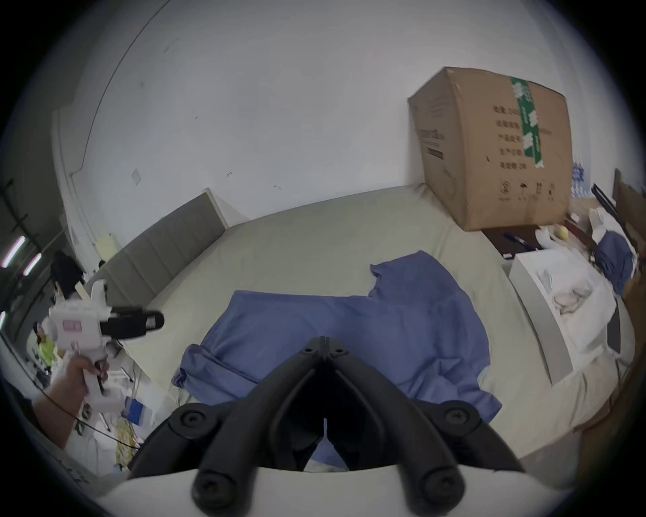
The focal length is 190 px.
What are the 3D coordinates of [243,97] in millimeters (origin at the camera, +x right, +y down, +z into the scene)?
(-499, -1019, 858)

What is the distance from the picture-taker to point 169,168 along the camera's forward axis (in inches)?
48.92

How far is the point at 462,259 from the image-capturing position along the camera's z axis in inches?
16.25

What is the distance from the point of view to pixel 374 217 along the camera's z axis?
74.7 centimetres

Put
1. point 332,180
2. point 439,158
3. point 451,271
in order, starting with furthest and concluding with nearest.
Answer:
point 332,180 > point 439,158 > point 451,271

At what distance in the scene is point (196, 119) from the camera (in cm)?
96.4

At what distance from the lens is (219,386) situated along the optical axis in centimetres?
30.0

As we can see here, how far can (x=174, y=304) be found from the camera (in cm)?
68.2

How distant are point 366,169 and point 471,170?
0.704 meters

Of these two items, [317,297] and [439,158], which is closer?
[317,297]

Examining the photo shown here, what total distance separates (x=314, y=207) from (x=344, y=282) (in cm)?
72.6

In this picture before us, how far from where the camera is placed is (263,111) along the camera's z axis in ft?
2.984

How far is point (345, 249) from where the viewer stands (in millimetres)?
609

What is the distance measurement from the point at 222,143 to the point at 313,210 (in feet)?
2.786

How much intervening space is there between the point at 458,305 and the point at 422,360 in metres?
0.124

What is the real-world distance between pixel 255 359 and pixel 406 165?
1.141 meters

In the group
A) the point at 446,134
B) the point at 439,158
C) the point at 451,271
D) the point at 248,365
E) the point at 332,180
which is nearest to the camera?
the point at 248,365

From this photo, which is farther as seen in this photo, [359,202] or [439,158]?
[359,202]

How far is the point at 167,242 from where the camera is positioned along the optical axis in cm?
94.5

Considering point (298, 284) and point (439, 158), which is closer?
point (298, 284)

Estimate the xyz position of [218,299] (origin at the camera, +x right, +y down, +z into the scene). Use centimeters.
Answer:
(-36.5, 14.3, 60.0)

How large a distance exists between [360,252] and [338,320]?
25.7 centimetres

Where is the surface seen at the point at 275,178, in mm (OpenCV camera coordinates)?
(-317, -535, 1176)
